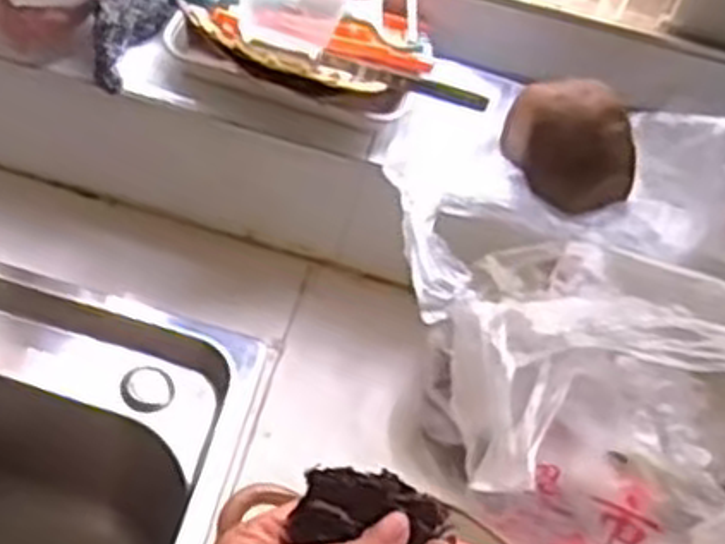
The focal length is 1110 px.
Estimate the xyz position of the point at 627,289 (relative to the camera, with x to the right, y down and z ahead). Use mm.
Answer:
(156, 11, 705)

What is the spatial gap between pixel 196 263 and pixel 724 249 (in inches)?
14.35

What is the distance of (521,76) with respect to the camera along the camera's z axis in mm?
829

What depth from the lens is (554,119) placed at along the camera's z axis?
755 mm

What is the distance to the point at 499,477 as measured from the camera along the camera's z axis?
59.4 cm

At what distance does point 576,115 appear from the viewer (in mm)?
753

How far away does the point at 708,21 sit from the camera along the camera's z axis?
801 mm

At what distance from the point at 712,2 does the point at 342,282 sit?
311 millimetres

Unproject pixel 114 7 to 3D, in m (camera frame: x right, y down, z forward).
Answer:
(-0.169, -0.180, 0.742)

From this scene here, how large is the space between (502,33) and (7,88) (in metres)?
0.359

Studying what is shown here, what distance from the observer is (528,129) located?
76.5 centimetres

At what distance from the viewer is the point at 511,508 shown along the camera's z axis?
2.316ft

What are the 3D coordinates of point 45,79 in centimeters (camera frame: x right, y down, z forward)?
(-23.1, -14.1, 78.7)

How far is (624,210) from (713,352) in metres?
0.175

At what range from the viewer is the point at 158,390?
770 mm

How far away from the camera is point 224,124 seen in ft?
2.624
